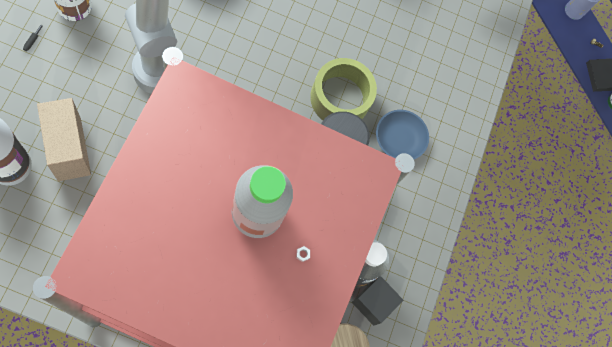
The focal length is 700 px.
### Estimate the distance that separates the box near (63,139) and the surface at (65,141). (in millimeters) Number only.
4

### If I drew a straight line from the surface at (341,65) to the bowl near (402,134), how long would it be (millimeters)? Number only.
147

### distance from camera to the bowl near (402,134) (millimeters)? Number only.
1125

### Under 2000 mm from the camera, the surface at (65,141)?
Yes.

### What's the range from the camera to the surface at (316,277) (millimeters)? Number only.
699

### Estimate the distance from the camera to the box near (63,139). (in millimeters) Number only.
963

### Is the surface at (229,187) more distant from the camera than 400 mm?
Yes.

